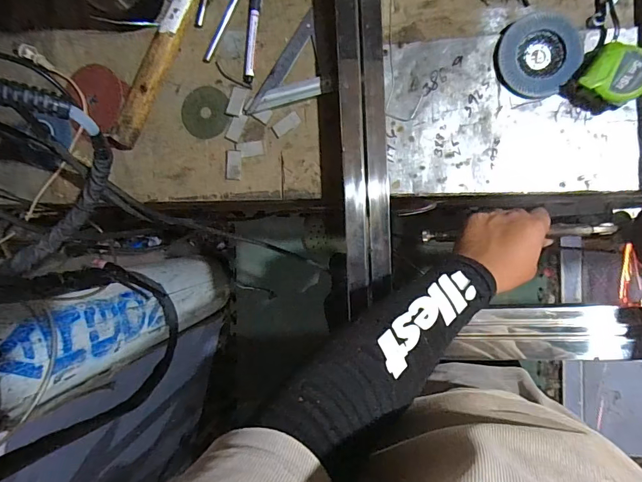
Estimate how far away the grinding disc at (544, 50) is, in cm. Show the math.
Opposite edges: (493, 55), (584, 55)
Physical size: about 10.9 cm
Size in pixels = 584 - 493 = 91 px
Focal length: about 400 px
Distance = focal length * physical size / size in pixels = 400 * 10.9 / 91 = 47.9 cm
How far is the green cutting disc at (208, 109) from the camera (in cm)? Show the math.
Opposite edges: (205, 85), (205, 140)
Physical size: about 7.5 cm
Size in pixels = 140 - 85 = 55 px
Distance = focal length * physical size / size in pixels = 400 * 7.5 / 55 = 54.5 cm
